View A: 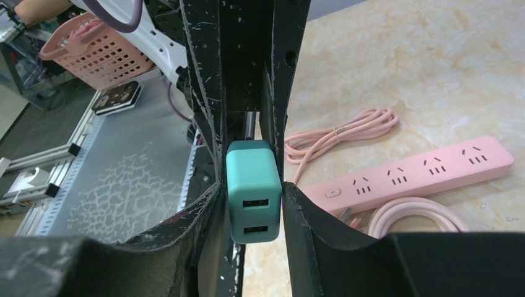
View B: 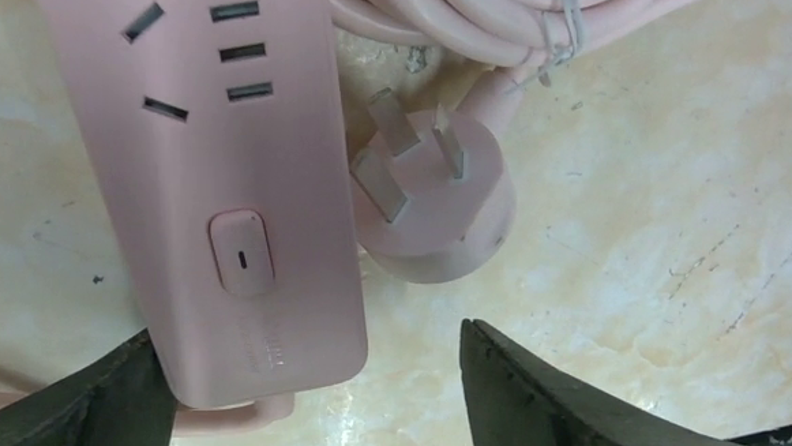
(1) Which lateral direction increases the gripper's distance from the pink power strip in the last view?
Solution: Right
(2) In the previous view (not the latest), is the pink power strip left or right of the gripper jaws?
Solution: Right
